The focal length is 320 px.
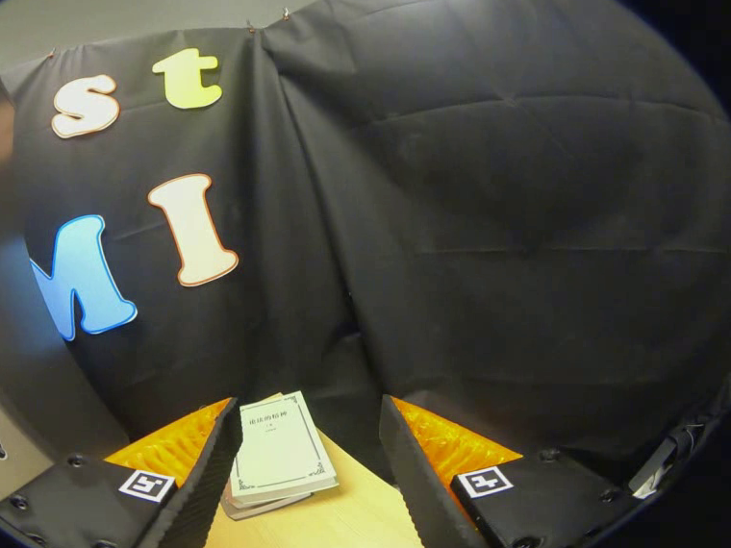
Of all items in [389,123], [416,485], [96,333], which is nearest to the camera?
[416,485]

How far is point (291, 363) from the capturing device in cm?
81.9

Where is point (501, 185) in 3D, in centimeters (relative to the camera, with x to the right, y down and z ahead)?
(29.1, -20.5, 57.0)

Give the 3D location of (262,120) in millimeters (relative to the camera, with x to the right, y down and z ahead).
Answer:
(-268, -491, 719)

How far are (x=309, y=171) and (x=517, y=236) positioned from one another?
548 millimetres

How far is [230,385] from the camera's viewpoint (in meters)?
0.701

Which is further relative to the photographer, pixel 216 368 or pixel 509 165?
pixel 216 368

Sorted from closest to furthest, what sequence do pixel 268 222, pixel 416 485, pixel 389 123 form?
pixel 416 485 → pixel 389 123 → pixel 268 222

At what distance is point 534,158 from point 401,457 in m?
0.631

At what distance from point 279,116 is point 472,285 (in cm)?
71.8

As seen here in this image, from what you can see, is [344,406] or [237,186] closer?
[237,186]

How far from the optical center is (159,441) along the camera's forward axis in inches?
3.20

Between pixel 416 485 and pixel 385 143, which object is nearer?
pixel 416 485

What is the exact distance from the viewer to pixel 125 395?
49.7cm

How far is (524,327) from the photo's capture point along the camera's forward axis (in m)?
0.624

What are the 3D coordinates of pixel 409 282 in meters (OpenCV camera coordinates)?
(0.108, 0.022, 0.743)

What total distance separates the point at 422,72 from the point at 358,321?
29.28 inches

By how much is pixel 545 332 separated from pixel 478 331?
16.7 centimetres

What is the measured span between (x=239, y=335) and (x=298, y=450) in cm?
41.4

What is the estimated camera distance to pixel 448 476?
0.258 ft

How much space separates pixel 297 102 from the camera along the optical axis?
731mm

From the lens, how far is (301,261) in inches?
31.39

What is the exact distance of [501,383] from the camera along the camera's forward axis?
67.8 cm
